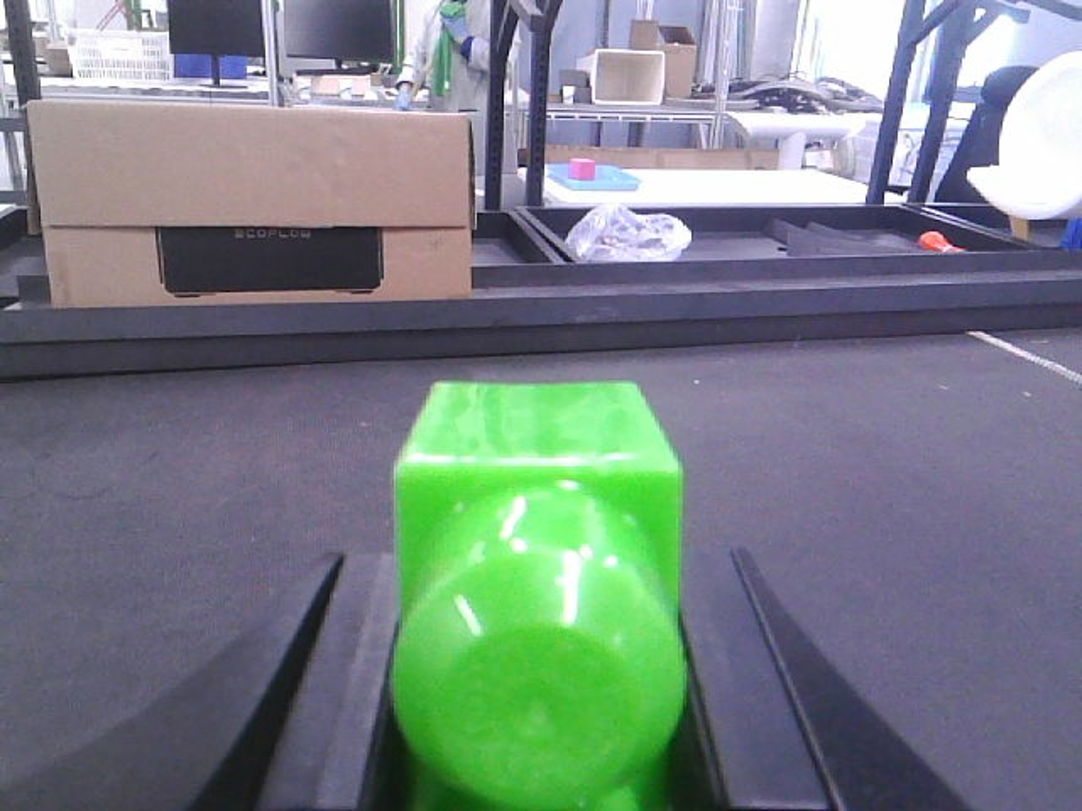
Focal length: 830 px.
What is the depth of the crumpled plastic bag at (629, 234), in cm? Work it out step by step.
Real size ~ 25.9 cm
Edges: (568, 234), (690, 234)
Apparent size = 690 - 568 = 122 px
Depth = focal length * real size / apparent size = 830 * 25.9 / 122 = 176.2 cm
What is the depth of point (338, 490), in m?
0.716
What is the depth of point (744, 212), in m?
2.057
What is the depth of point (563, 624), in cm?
8.0
